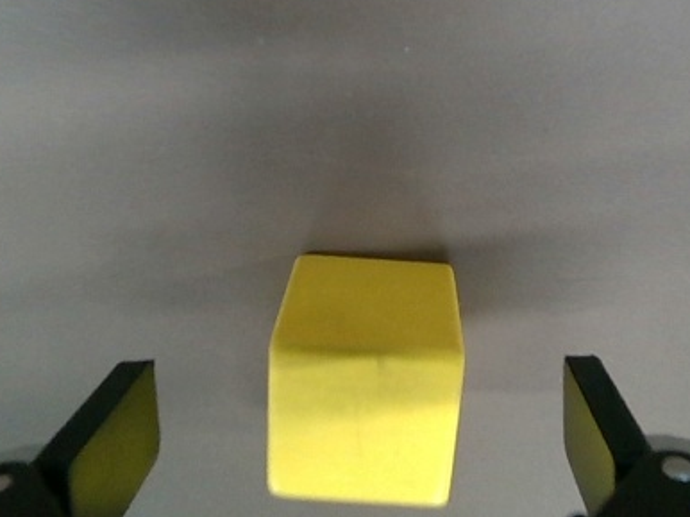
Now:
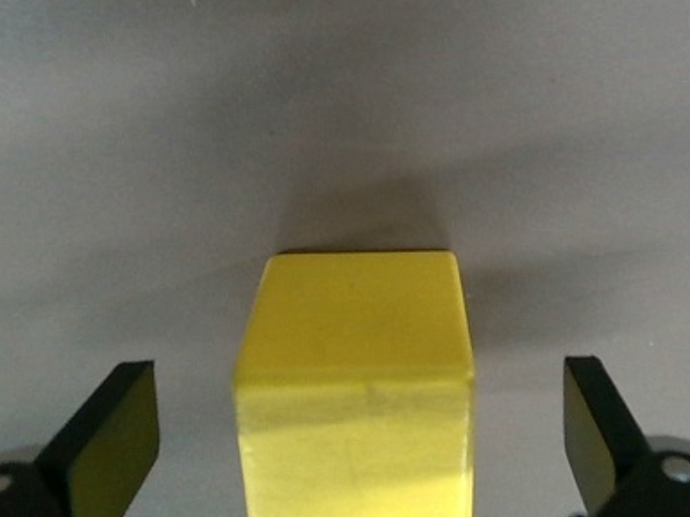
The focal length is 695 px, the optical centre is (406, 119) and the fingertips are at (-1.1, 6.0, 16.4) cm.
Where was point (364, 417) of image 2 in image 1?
[373, 387]
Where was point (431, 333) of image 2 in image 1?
[432, 325]
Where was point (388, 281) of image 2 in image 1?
[398, 283]
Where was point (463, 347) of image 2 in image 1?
[458, 338]
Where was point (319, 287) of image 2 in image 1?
[339, 283]
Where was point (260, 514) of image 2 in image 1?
[277, 464]
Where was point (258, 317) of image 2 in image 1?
[289, 303]
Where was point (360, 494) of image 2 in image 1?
[362, 453]
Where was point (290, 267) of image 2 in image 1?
[316, 265]
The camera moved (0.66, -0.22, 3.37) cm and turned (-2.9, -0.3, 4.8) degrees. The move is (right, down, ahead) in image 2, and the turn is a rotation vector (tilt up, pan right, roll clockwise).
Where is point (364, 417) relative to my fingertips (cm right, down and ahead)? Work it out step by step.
Same point in image 1: (373, 387)
Lens distortion: small
Corrected for the turn = (373, 387) rotated by (2.9, 0.3, -4.8) degrees = (398, 349)
Shift in y = 349 − 417 = -68 px
Pixels from centre = 349 − 119 = 230 px
Depth = (focal length × move down − pixels from centre × move ahead) / shift = (695 × (-0.22) − 230 × 3.37) / (-68) = (-152.9 − 775.1) / (-68) = -928 / (-68) = 13.6 cm
Right of the camera = (x − centre x) × depth / focal length = (364 − 406) × 13.6 / 695 = -0.8 cm
Down from the camera = (y − centre y) × depth / focal length = (417 − 119) × 13.6 / 695 = 5.8 cm
Offset = (right, down, depth) − fingertips = (-0.8, 5.8, 13.6) − (-1.1, 6.0, 16.4) = (0.3, -0.2, -2.8) cm
Would closing now pinch that exact spot? maybe
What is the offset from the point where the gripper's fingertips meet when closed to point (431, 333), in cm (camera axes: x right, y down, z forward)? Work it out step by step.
Same point in image 1: (432, 325)
Lens distortion: small
Corrected for the turn = (432, 325) rotated by (2.9, 0.3, -4.8) degrees = (451, 284)
Shift in y = 284 − 333 = -49 px
Pixels from centre = 284 − 119 = 165 px
Depth = (focal length × move down − pixels from centre × move ahead) / shift = (695 × (-0.22) − 165 × 3.37) / (-49) = (-152.9 − 556.05) / (-49) = -708.95 / (-49) = 14.5 cm
Right of the camera = (x − centre x) × depth / focal length = (431 − 406) × 14.5 / 695 = 0.5 cm
Down from the camera = (y − centre y) × depth / focal length = (333 − 119) × 14.5 / 695 = 4.5 cm
Offset = (right, down, depth) − fingertips = (0.5, 4.5, 14.5) − (-1.1, 6.0, 16.4) = (1.6, -1.5, -1.9) cm
Would closing now pinch that exact spot? maybe
